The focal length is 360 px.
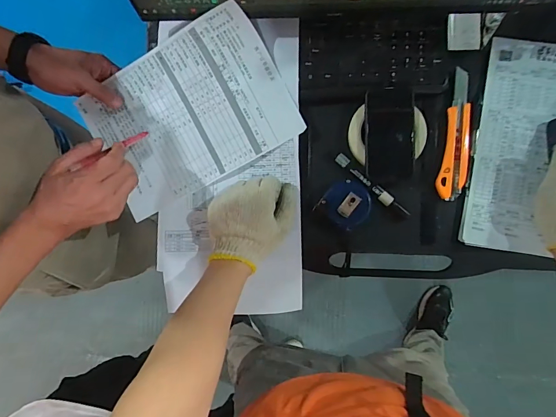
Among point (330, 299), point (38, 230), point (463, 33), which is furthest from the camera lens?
point (330, 299)

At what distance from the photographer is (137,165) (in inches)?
22.09

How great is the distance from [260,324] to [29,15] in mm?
1997

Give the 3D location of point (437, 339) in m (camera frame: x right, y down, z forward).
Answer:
(0.531, 0.437, 1.213)

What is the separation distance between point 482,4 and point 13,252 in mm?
644

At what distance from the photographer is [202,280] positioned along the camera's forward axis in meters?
0.46

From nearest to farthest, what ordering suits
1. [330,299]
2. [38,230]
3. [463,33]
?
[38,230] < [463,33] < [330,299]

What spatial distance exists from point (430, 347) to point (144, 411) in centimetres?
108.8

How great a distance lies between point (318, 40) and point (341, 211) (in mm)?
250

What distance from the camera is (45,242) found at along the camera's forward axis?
46.0cm

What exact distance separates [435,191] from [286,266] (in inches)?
9.62

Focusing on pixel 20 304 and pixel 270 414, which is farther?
pixel 20 304

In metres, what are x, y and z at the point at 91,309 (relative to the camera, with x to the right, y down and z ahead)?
(-0.766, 0.416, 1.500)

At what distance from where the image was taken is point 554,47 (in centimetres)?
50.8

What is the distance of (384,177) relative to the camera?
53.0 centimetres

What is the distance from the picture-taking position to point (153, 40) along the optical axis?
55.9 centimetres

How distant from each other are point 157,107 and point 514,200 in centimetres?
52.8

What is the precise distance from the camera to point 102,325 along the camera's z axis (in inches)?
59.25

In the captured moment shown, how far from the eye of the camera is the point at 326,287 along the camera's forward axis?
141.9 cm

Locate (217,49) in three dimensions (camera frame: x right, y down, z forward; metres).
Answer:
(-0.087, -0.228, 0.524)

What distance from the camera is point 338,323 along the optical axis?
1413 mm

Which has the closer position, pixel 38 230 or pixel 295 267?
pixel 38 230
